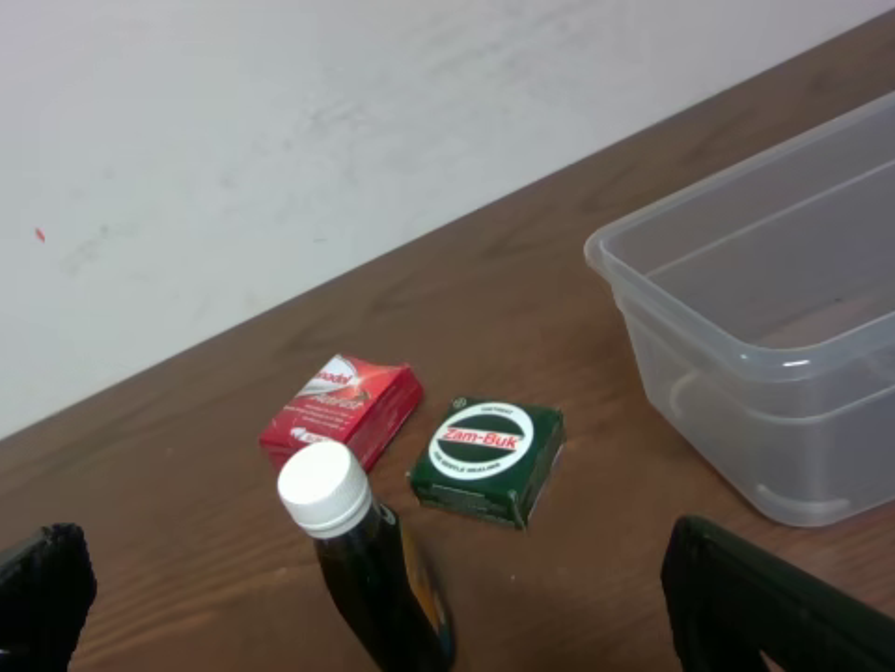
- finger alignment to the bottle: 1 cm right; 10 cm down
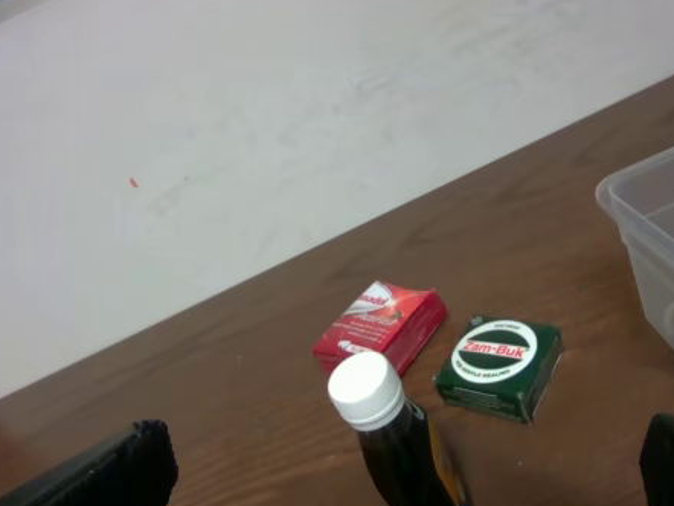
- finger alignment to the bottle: 1 cm right; 11 cm down
